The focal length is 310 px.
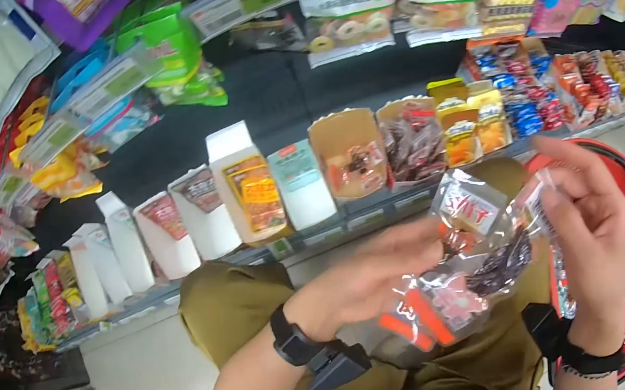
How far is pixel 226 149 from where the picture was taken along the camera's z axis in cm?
53.1

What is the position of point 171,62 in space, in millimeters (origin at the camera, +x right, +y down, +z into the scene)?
(-168, -152, 302)

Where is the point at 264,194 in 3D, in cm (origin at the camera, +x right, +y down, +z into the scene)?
(-9.7, -0.1, 61.7)

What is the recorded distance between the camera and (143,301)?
0.620 meters

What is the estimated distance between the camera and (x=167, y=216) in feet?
1.971

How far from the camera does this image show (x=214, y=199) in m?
0.650

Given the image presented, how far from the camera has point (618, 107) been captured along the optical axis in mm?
515

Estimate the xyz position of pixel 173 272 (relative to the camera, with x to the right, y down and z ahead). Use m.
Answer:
(-0.324, 0.163, 0.632)

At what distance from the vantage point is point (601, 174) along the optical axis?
13.1 cm

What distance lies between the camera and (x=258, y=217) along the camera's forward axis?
641 mm

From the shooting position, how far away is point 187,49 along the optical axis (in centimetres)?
30.0

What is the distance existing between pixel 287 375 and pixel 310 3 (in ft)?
1.341

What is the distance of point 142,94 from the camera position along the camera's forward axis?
1.290ft
